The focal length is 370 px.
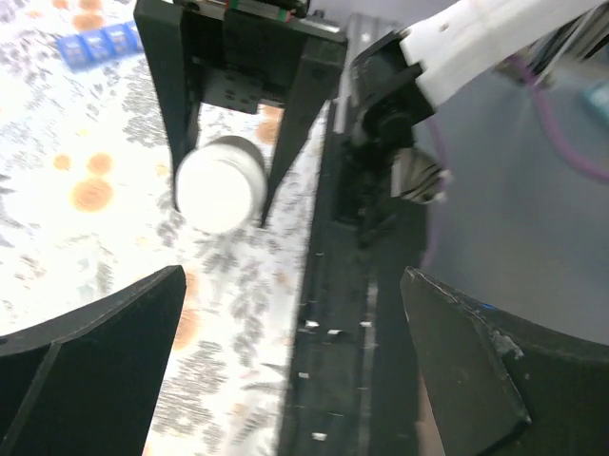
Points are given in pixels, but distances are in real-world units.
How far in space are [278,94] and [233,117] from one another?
0.805 feet

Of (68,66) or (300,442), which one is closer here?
(300,442)

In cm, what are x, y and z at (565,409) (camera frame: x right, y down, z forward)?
(4.4, 2.9, 6.0)

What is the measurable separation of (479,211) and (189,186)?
39.7 cm

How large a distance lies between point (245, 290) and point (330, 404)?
0.435 ft

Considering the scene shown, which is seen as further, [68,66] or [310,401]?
[68,66]

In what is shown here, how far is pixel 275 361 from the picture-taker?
346 millimetres

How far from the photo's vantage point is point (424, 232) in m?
0.438

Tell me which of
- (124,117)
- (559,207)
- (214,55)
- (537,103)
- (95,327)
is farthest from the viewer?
(537,103)

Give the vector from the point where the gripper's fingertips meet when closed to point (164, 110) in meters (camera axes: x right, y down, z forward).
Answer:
(-0.071, -0.084, 0.054)

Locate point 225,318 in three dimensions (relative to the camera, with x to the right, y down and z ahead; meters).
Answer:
(-0.069, 0.083, 0.356)

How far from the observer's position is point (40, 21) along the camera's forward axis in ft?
1.606

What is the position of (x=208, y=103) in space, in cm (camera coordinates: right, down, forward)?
(-6.1, -8.9, 25.6)

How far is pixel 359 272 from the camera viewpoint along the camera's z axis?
1.318 ft

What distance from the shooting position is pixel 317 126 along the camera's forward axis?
1.588 ft

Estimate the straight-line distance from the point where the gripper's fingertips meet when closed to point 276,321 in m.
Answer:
0.225

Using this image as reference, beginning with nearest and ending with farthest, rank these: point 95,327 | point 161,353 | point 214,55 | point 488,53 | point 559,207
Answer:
point 95,327, point 161,353, point 214,55, point 488,53, point 559,207

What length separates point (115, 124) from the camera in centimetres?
43.5

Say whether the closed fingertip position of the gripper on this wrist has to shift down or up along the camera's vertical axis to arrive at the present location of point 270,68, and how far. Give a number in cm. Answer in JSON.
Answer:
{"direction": "up", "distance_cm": 10.7}

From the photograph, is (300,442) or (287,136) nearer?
(287,136)

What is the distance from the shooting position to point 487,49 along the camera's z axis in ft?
1.036

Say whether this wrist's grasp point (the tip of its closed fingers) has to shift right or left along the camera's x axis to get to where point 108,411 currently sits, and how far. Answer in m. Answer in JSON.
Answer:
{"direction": "left", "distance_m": 0.045}

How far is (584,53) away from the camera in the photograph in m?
0.636

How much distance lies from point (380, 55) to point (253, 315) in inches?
10.96

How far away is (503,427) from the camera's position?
0.255ft

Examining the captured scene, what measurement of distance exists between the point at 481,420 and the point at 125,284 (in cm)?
33.9

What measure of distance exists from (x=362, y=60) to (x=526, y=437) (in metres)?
0.361
